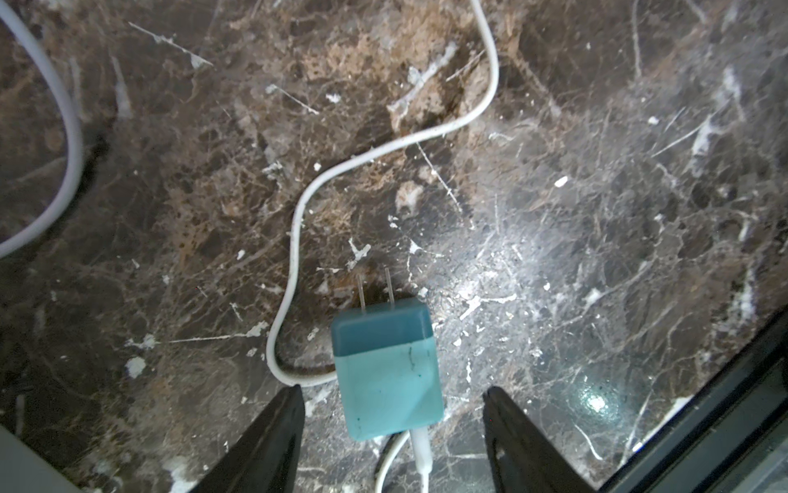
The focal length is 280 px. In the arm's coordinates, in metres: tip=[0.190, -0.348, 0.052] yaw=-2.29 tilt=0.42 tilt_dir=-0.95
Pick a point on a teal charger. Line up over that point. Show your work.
Teal charger: at (385, 363)
Going straight down, the gripper lands at: (387, 382)
Gap right in the picture ≈ -0.001 m
Gap up in the picture ≈ 0.007 m
Picture right, in the arm's axes = (cos(yaw), sin(yaw)) = (cos(-2.29), sin(-2.29)) = (-0.659, -0.752)
Picture up, in the arm's axes = (-sin(yaw), cos(yaw)) = (0.752, -0.659)
Move = gap right * picture right + gap up * picture up = -0.001 * (-0.659, -0.752) + 0.007 * (0.752, -0.659) = (0.006, -0.004) m
Goal = tip + move = (0.190, -0.348) + (0.006, -0.004) = (0.196, -0.352) m
Length of the move = sqrt(0.006^2 + (-0.004)^2) = 0.007 m
Lined up before the move (within 0.02 m)? 0.007 < 0.02, so yes
